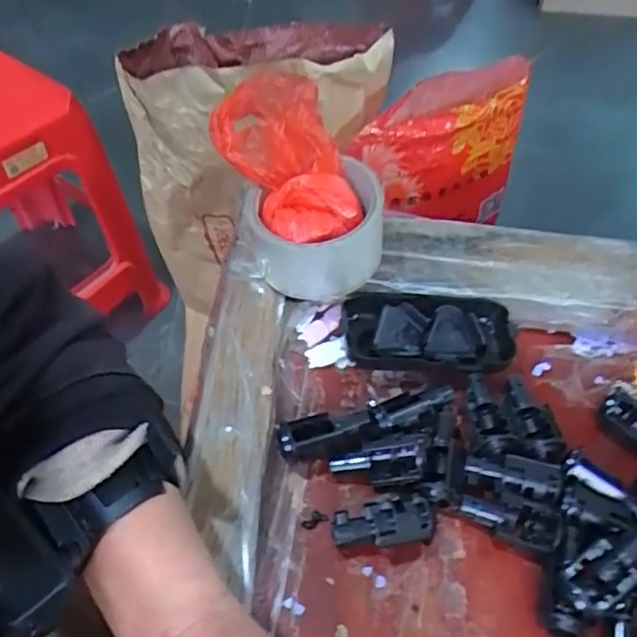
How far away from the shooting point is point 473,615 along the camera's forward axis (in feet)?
1.029

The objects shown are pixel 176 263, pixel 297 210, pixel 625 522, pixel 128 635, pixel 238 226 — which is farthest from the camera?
pixel 176 263

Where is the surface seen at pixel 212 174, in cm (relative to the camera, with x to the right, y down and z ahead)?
(-13.7, -18.6, 78.1)

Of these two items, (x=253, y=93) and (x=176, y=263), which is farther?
(x=176, y=263)

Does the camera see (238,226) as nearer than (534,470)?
No

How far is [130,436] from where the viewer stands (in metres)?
0.275

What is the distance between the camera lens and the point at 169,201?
89.2 centimetres

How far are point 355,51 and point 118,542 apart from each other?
63.3 centimetres

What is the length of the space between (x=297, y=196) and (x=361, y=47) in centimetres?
40.9

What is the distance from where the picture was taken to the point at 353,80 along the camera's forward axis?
67.9 centimetres

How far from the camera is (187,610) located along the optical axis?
24.1cm

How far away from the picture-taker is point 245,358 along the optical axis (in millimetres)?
376

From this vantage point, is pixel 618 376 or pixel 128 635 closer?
pixel 128 635

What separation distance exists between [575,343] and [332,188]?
0.665 feet

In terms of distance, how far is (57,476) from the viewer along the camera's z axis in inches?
10.37

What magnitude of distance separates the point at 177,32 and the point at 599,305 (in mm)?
773

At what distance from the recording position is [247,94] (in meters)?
0.413

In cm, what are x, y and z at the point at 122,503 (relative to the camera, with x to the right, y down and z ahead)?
(-8.6, 8.1, 26.4)

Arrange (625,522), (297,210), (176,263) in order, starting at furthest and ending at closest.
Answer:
1. (176,263)
2. (297,210)
3. (625,522)

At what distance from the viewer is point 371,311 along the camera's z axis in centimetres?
40.2

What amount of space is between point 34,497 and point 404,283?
0.251 m

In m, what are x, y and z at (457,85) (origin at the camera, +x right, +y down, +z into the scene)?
(0.157, -0.264, 0.688)

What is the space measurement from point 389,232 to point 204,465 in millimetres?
211
